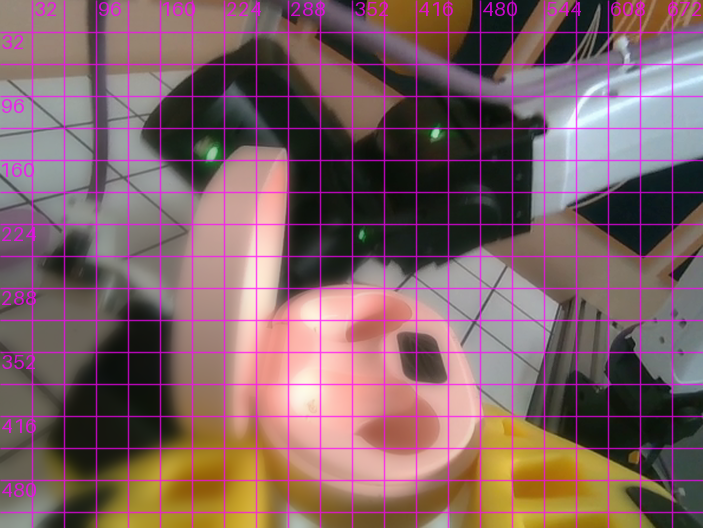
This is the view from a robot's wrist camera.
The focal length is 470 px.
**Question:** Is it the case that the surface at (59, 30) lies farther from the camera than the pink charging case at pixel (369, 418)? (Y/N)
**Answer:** Y

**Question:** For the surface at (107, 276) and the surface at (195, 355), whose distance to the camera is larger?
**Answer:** The surface at (107, 276)

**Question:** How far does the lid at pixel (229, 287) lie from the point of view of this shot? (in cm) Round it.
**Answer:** About 7 cm

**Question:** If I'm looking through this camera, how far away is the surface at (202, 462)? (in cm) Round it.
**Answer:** About 7 cm

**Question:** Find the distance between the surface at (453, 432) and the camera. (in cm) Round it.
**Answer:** About 7 cm

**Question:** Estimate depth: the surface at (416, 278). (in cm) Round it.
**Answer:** About 61 cm

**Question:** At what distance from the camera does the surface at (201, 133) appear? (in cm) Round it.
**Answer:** About 18 cm

